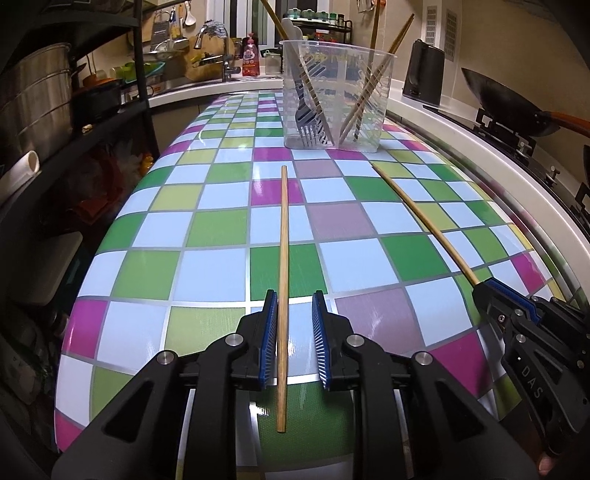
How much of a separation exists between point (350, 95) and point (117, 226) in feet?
1.03

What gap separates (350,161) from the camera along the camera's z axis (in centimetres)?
27.3

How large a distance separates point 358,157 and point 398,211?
0.12 m

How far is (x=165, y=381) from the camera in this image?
0.05 m

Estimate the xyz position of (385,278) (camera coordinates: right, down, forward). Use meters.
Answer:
(0.061, 0.026, 0.145)

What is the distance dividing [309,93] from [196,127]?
24.5 cm

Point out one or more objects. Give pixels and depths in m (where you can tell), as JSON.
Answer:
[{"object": "wok", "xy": [505, 107]}, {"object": "clear plastic utensil cup", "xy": [337, 96]}, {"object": "black kettle", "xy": [424, 72], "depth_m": 0.530}]

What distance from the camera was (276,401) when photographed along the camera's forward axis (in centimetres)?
8.9

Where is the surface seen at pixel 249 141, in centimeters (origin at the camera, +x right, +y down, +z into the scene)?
(-6.9, -14.8, 31.4)

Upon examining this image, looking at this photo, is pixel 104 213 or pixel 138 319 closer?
pixel 138 319

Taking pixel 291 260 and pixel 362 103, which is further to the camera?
pixel 362 103

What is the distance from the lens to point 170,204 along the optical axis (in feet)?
0.64

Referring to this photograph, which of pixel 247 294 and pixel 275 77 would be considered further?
pixel 275 77

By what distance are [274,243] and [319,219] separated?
0.05 metres

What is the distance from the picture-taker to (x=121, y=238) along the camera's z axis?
15.7 centimetres

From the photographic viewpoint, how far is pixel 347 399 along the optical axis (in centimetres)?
9.0

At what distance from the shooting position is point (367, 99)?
254mm

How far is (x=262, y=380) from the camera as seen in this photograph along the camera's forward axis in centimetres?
6.4
